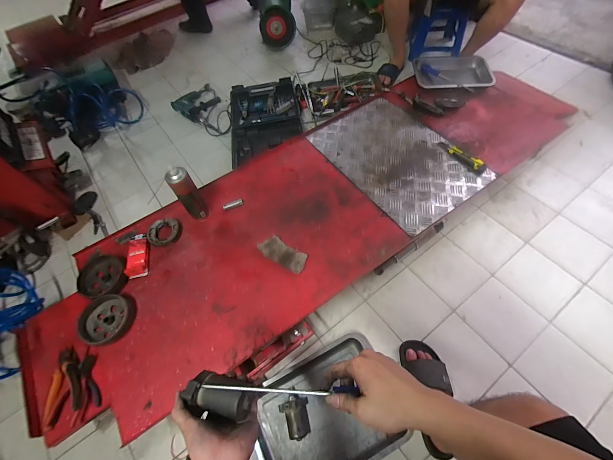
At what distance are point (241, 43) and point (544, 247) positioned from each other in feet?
7.212

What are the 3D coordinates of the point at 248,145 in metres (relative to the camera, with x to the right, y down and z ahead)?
(-0.281, -0.412, 1.375)

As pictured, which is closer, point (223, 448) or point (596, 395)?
point (223, 448)

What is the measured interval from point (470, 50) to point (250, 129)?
4.281ft

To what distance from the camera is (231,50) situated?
203.3cm

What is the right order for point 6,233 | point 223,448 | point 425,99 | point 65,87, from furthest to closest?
point 65,87 > point 425,99 > point 6,233 > point 223,448

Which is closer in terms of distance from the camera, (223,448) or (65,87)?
(223,448)

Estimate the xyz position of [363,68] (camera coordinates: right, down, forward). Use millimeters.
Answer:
(351, -997, 1758)

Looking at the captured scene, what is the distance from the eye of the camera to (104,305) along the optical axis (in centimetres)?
81.5

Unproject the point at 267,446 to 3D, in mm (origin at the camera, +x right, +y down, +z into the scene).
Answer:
(-108, 595, 775)

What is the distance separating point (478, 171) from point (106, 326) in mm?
1273

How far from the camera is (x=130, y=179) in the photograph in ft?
4.417

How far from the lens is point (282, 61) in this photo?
74.26 inches

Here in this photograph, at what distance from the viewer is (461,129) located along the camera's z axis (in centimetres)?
110.2

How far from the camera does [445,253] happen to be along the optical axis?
106.0 cm

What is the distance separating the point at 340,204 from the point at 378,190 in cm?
14.1

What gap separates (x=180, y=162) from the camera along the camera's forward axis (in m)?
1.396

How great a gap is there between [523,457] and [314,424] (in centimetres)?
65.3

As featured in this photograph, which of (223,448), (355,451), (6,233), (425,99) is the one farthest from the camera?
(425,99)

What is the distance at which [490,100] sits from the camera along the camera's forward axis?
44.40 inches

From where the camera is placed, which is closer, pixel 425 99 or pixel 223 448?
pixel 223 448

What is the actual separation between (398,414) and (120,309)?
81.2cm

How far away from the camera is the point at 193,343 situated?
0.765 m
